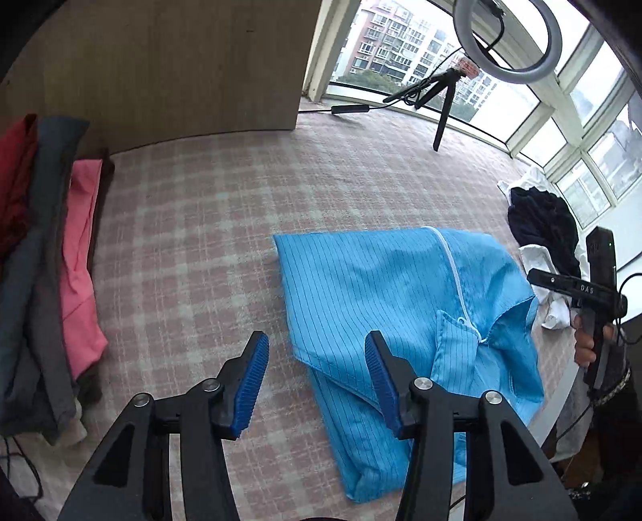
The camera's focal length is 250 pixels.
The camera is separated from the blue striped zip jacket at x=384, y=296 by 7.6 in.
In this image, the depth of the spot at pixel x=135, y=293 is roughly 6.7 in.
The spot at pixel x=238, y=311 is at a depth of 7.6 in.
